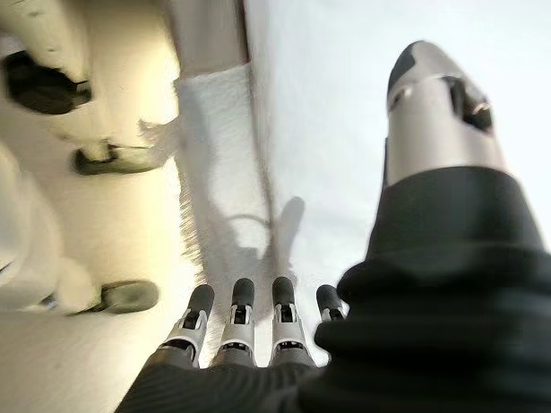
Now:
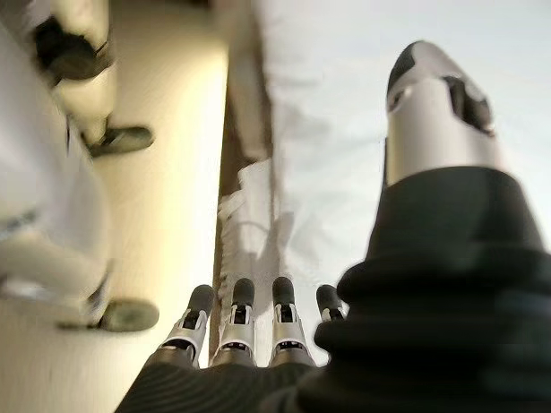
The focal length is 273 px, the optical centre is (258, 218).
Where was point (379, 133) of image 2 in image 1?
[342, 62]
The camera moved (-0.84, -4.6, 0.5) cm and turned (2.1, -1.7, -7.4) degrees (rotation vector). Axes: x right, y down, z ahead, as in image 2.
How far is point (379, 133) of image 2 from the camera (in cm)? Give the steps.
In image 1: (342, 62)
Lens distortion: small
Without the rotation = (342, 62) rotated by (-2.1, 1.7, 7.4) degrees = (368, 86)
Shift in y = 86 - 133 = -47 px
Pixels from centre = 86 - 218 = -132 px
Depth = (focal length * move down - pixels from centre * move ahead) / shift = (273 * (-4.6) - (-132) * 0.5) / (-47) = (-1255.8 - (-66)) / (-47) = -1189.8 / (-47) = 25.3 cm
